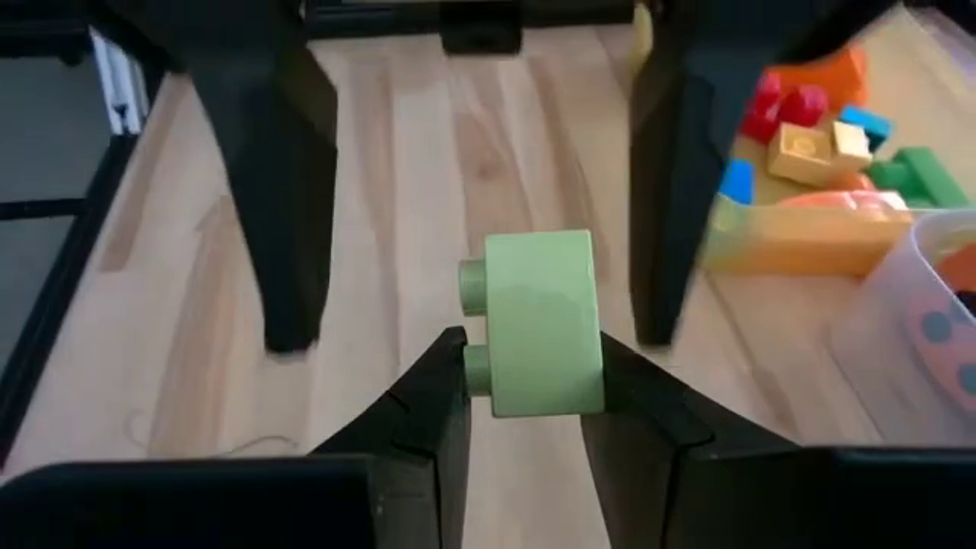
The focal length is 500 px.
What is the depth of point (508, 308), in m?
0.090
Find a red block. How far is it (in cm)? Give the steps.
Position in the image: (804, 104)
Opposite edges: (799, 124), (808, 86)
Size in the image = sqrt((808 - 799)^2 + (124 - 86)^2) = 39 px
Real size: about 2.6 cm
Distance = focal length * real size / size in the image = 500 * 2.6 / 39 = 33.3 cm
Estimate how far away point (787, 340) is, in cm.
27.5
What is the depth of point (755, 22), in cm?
8.8
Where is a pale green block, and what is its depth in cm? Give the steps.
Position in the image: (543, 319)
Opposite edges: (538, 234), (548, 414)
Size in the image = sqrt((548 - 538)^2 + (414 - 234)^2) = 180 px
Real size: about 3.2 cm
Distance = focal length * real size / size in the image = 500 * 3.2 / 180 = 8.9 cm
